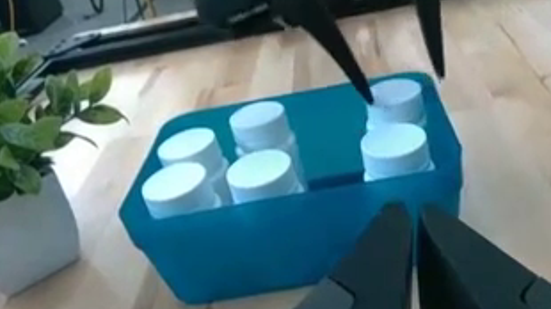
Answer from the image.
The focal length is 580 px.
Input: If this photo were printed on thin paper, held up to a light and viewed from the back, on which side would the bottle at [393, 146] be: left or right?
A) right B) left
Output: B)
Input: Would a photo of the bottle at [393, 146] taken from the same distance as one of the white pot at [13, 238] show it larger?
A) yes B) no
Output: B)
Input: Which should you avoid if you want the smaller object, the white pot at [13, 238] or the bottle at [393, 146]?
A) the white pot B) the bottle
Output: A)
